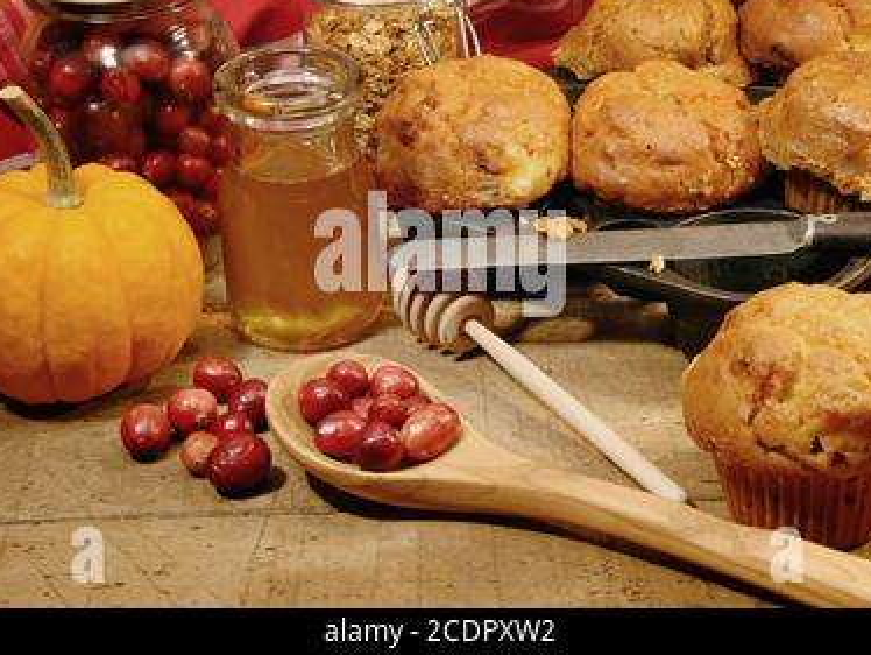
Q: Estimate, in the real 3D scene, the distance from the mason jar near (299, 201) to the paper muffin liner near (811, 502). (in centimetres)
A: I'd say 20.2 centimetres.
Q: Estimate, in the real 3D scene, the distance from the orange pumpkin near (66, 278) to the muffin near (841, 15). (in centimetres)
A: I'd say 28.8 centimetres.
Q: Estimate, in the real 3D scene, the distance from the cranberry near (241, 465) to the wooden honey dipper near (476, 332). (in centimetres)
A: I'd say 10.1 centimetres.
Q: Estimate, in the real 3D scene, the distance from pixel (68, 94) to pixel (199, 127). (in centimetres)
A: I'd say 4.6 centimetres.
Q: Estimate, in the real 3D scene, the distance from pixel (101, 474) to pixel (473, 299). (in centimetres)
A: I'd say 13.3 centimetres.
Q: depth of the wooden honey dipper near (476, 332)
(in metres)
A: Close to 0.811 metres.
